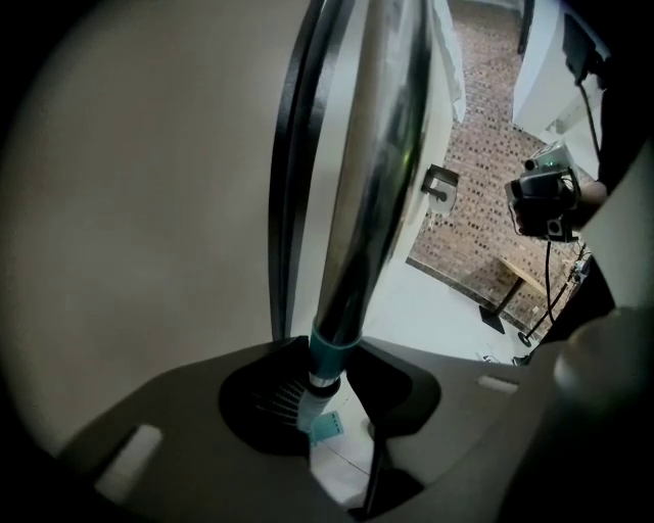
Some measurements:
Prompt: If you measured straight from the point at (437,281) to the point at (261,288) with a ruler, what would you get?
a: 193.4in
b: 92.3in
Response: b

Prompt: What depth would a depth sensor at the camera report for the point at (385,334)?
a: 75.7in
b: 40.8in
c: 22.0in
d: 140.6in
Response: b

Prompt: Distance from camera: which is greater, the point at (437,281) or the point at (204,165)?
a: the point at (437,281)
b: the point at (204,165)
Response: a

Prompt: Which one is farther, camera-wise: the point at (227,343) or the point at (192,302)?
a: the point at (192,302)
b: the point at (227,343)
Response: b

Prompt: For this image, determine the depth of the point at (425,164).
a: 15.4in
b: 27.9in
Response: a

